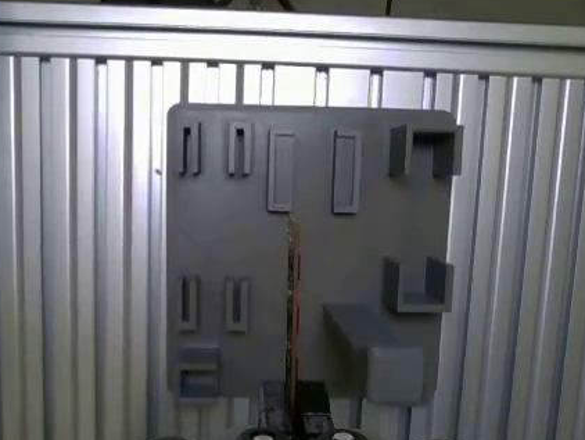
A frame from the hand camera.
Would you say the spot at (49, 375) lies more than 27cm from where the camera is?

Yep

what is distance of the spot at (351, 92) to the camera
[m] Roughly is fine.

The camera is 0.40m from the spot at (351, 92).

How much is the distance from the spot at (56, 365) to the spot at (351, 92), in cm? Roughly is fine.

It comes to 30cm.

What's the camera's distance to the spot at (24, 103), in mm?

Roughly 378mm from the viewpoint.

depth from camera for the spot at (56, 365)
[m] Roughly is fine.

Its depth is about 0.39m.

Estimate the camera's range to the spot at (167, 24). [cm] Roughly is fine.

39cm, roughly.

